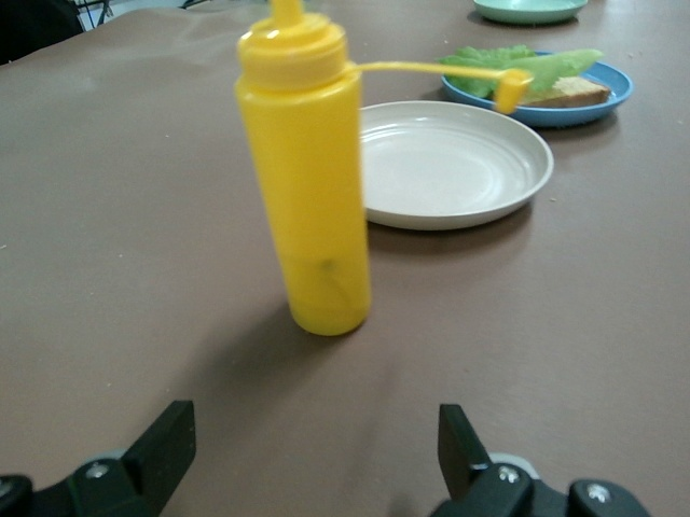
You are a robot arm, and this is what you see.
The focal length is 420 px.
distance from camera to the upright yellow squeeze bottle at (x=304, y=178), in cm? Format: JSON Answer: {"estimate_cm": 16.9}
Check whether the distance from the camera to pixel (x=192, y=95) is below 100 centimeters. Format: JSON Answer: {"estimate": true}
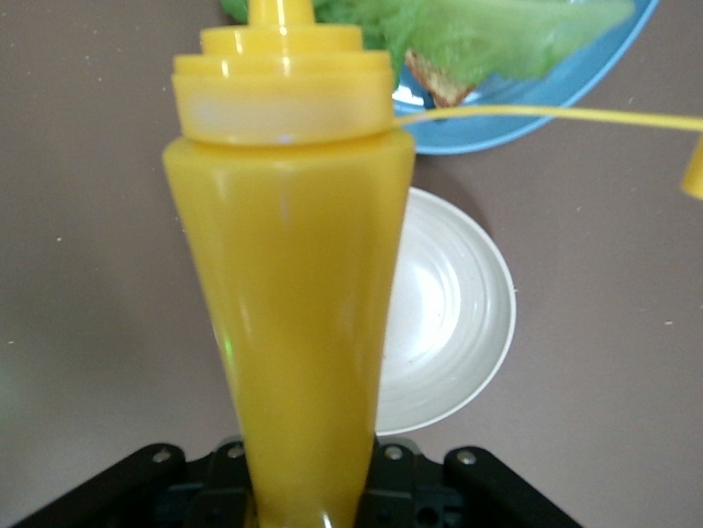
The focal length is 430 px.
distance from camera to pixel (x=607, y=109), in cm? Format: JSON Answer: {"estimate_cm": 23.9}
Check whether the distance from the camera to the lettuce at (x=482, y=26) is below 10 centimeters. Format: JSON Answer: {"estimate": false}
